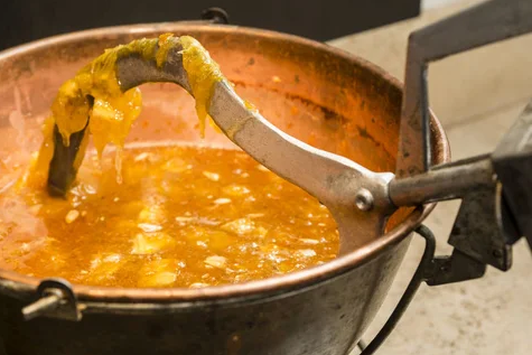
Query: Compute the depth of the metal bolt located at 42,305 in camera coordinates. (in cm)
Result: ~85.8 centimeters
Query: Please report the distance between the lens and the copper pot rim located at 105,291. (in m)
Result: ~0.867 meters
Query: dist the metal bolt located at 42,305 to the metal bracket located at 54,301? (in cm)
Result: ~0.9 centimeters
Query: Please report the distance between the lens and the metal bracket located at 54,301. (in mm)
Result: ~859 millimeters
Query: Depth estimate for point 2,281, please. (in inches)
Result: ~34.8 inches
